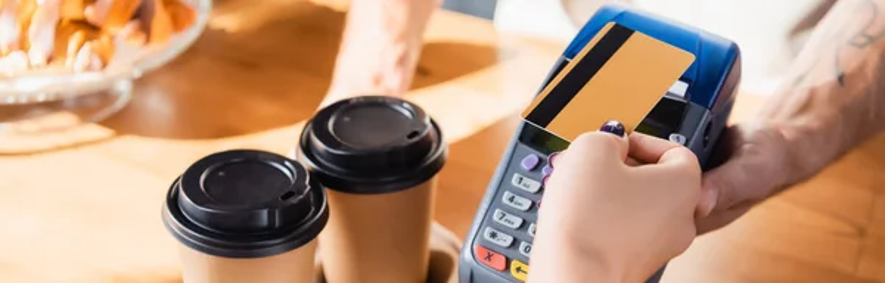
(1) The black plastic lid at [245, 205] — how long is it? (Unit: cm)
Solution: I'd guess 9.0 cm.
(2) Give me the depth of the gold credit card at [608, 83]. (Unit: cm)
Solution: The gold credit card at [608, 83] sits about 86.3 cm away.
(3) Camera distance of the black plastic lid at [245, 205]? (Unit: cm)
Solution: About 82.8 cm.
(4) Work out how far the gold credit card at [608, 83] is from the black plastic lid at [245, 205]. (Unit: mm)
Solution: roughly 217 mm
